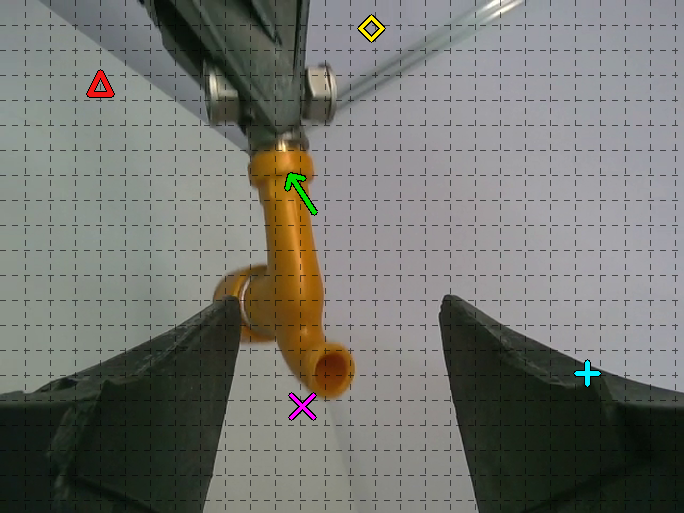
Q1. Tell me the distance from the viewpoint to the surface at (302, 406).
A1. 691 millimetres

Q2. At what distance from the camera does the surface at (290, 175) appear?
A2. 165 millimetres

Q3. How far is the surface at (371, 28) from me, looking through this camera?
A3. 815 millimetres

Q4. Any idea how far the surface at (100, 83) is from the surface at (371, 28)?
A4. 502 millimetres

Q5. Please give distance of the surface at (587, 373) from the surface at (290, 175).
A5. 122 millimetres

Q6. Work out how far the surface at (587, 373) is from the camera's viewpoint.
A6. 82 millimetres

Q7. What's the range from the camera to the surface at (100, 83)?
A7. 587 millimetres

